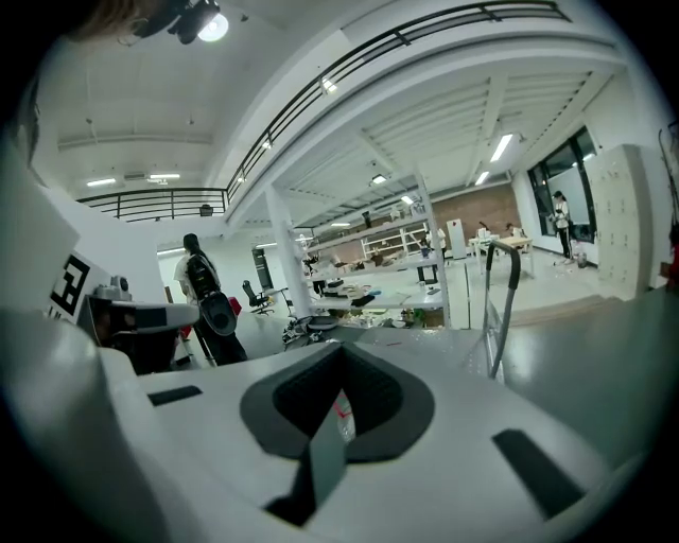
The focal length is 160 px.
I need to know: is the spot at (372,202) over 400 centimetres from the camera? no
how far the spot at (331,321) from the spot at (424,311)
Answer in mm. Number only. 1258
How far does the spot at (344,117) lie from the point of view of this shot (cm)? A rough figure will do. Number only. 135
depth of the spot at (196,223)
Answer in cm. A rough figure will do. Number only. 330
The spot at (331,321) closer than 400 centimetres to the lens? yes
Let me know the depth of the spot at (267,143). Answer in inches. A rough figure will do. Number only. 98
